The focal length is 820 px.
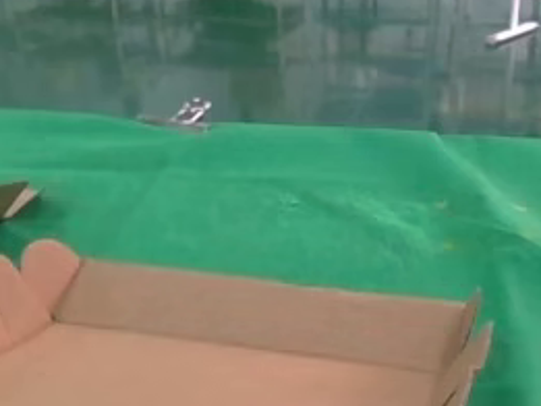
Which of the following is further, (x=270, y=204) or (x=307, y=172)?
(x=307, y=172)

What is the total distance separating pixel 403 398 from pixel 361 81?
2.723 metres

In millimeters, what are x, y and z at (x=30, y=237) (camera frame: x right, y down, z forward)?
(-160, 25, 575)

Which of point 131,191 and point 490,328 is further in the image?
point 131,191

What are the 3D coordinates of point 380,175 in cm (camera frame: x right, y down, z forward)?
(8.6, -2.1, 63.6)

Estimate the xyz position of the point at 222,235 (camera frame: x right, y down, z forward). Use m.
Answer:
(-0.031, 0.023, 0.557)

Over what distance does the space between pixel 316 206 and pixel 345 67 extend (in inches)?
104.46

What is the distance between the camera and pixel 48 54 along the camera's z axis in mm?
3558

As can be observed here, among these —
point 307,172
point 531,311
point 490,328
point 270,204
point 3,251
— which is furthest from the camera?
point 307,172

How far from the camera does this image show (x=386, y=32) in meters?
3.566

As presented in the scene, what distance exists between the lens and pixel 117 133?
2.455ft

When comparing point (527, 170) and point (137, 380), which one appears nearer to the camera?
point (137, 380)

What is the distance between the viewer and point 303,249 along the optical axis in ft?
1.745

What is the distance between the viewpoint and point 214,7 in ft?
13.370

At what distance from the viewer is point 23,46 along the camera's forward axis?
3665mm

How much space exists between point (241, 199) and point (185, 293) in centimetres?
15.4

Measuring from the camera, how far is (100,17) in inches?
158.13

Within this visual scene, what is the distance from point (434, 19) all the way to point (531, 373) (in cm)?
346.6

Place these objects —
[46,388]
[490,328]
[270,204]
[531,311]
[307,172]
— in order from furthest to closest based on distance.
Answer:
[307,172]
[270,204]
[531,311]
[46,388]
[490,328]

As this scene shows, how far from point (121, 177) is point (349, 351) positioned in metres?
0.305

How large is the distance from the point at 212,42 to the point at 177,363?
3.269 meters

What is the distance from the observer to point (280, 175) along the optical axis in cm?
64.5

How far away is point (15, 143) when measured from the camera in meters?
0.740
